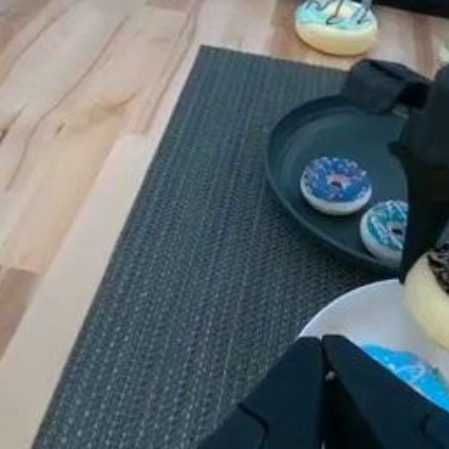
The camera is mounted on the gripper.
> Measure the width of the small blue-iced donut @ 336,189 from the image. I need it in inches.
about 1.9 in
